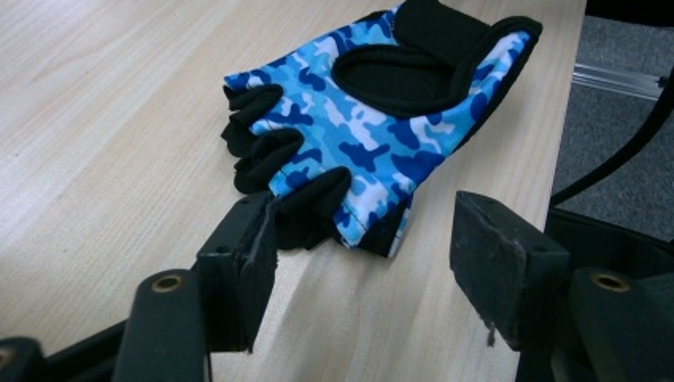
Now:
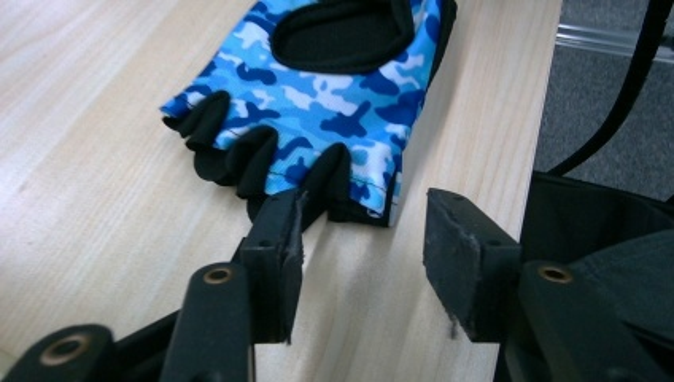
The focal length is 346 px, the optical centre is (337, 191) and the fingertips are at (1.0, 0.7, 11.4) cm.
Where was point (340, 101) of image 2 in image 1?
[367, 135]
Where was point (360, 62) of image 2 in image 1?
[398, 107]
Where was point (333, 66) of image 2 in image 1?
[375, 101]
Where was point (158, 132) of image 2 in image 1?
[192, 151]
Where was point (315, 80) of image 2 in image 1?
[355, 107]
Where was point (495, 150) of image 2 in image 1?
[512, 188]
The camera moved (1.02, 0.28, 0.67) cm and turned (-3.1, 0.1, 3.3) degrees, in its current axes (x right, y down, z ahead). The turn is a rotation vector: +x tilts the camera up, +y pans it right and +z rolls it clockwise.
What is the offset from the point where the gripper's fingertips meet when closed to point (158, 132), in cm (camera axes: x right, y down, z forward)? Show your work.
Match in image 1: (192, 151)
Lens distortion: small
Without the rotation = (192, 151) rotated by (3.1, -0.1, -3.3) degrees = (188, 140)
Parallax in x = 188 − 158 = 30 px
Pixels from centre = 188 − 337 = -149 px
Depth = (focal length × move right − pixels from centre × move ahead) / parallax = (346 × 1.02 − (-149) × 0.67) / 30 = (352.92 − (-99.83)) / 30 = 452.75 / 30 = 15.1 cm
Right of the camera = (x − centre x) × depth / focal length = (158 − 337) × 15.1 / 346 = -7.8 cm
Down from the camera = (y − centre y) × depth / focal length = (132 − 191) × 15.1 / 346 = -2.6 cm
From the fingertips = (right, down, depth) − fingertips = (-7.8, -2.6, 15.1) − (1.0, 0.7, 11.4) = (-8.8, -3.3, 3.7) cm
Between the fingers? no
